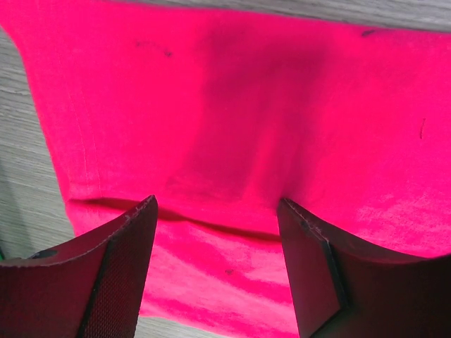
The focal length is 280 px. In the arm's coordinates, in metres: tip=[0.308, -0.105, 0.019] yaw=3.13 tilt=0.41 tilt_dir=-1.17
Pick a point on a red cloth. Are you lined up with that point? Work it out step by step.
Red cloth: pixel (221, 113)
Going straight down, the gripper lands at: (221, 199)
Error right in the image ≈ -0.001 m
Error up in the image ≈ 0.048 m
Image right, in the arm's axes = (cos(yaw), sin(yaw)) = (cos(3.13), sin(3.13)) = (-1.000, 0.012)
Image up, in the arm's axes = (-sin(yaw), cos(yaw)) = (-0.012, -1.000)
Move = error right × image right + error up × image up = -0.001 × (-1.000, 0.012) + 0.048 × (-0.012, -1.000) = (0.000, -0.048) m
Goal = tip + move = (0.308, -0.105) + (0.000, -0.048) = (0.308, -0.153) m
Distance to move = √(0.000² + (-0.048)²) = 0.048 m
Lined up (within 0.02 m)? 0.048 ≥ 0.02, so no
